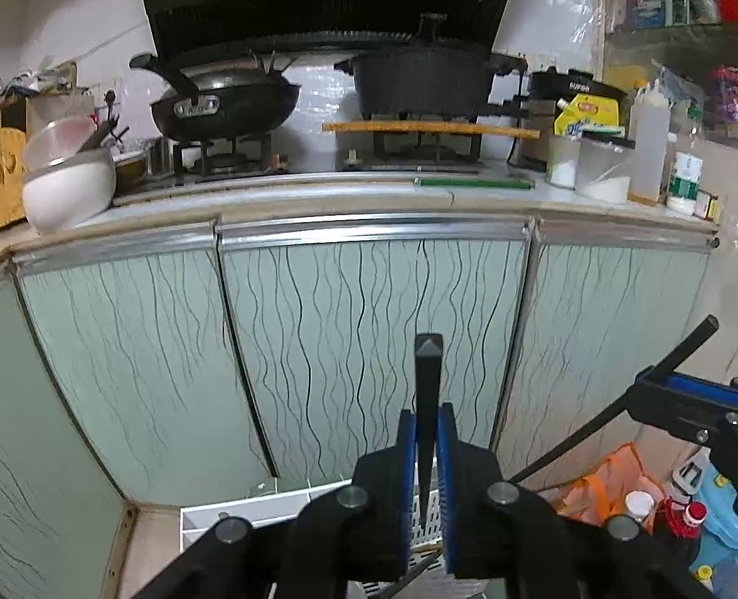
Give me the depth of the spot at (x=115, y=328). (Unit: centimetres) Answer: roughly 54.9 cm
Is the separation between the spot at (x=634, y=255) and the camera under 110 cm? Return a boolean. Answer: true
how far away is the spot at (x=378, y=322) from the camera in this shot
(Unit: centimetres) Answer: roughly 57.6 cm
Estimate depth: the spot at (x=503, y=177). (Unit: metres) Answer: roughly 0.600 m
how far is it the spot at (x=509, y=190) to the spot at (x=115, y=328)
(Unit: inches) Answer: roughly 26.7 in
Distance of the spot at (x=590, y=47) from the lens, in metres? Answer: roughly 0.842 m
